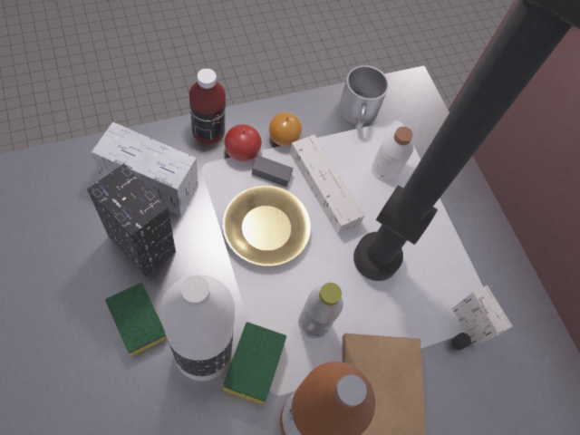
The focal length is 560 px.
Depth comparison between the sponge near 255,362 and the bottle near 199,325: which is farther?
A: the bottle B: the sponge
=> B
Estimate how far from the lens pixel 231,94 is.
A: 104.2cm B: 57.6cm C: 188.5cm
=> C
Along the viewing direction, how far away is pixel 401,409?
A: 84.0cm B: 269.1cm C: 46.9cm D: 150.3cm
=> A
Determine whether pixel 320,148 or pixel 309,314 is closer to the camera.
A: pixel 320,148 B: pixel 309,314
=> B
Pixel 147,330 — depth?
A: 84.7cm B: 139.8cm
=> A
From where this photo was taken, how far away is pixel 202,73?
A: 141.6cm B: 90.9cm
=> B
